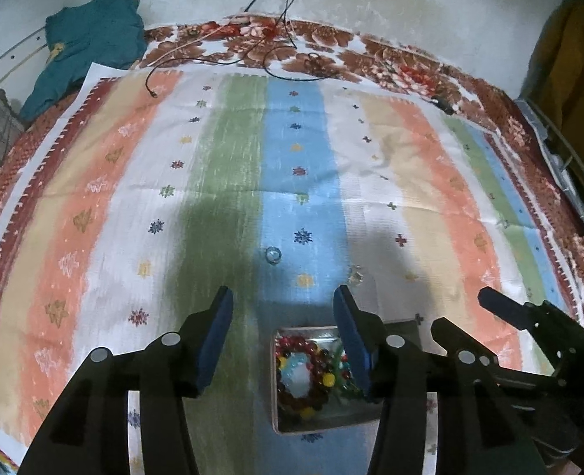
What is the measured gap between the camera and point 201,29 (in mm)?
582

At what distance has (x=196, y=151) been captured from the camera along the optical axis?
362mm

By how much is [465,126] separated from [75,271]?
3.229 feet

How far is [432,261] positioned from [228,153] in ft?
1.137

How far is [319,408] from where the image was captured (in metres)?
0.205

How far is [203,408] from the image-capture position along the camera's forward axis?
192 millimetres

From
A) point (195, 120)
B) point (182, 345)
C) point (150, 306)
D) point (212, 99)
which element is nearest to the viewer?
point (182, 345)

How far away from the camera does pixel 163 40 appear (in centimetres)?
54.6

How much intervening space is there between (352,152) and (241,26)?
0.653 meters

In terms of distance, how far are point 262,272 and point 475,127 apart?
845mm

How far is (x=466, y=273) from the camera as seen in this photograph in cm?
32.7

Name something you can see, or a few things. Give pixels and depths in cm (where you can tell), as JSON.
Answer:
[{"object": "brown garment", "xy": [566, 49]}, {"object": "small metal tray", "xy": [283, 420], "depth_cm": 19.5}, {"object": "teal garment", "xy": [88, 42]}, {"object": "red bead bracelet", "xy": [304, 375]}, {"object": "striped cloth", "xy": [122, 215], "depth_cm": 28.2}]

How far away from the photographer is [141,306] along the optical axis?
232 mm

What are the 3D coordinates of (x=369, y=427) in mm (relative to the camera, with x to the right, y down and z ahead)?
(84, 200, 203)

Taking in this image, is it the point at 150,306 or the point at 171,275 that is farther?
the point at 171,275

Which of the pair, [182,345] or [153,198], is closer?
[182,345]

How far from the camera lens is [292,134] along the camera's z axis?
415mm

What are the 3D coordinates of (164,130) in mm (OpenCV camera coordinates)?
(-225, -188, 377)
